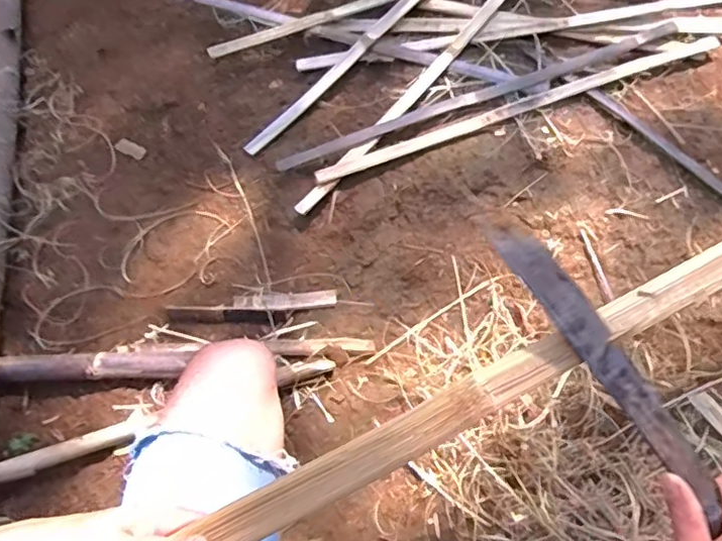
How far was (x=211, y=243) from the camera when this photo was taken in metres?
1.127

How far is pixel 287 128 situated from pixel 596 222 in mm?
638

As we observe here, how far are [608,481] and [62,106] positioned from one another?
133.0 centimetres

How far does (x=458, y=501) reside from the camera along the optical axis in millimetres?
855

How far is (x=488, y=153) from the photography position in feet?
3.697

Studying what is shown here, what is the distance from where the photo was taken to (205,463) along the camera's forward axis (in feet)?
2.061

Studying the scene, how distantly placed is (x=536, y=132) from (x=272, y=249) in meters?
0.560

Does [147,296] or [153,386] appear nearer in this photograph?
[153,386]

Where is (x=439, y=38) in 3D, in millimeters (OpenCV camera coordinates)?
(173, -507, 1279)

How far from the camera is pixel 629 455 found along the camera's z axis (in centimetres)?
83.8

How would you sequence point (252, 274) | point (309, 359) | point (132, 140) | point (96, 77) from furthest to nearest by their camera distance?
point (96, 77), point (132, 140), point (252, 274), point (309, 359)

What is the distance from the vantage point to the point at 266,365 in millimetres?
704

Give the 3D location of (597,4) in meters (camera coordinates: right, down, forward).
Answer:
(0.542, -0.611, 1.314)

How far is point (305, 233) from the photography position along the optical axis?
1125 millimetres

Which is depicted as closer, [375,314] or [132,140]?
[375,314]

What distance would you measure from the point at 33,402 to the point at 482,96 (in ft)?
3.261

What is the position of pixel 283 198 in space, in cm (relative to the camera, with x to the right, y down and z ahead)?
(-14.9, -13.9, 115.3)

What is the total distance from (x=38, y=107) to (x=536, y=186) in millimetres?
1072

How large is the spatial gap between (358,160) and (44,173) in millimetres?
657

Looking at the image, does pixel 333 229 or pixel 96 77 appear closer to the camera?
pixel 333 229

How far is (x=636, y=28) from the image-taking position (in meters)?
1.210

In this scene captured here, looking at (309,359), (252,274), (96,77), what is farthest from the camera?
(96,77)

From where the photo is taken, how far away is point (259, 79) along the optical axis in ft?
4.341
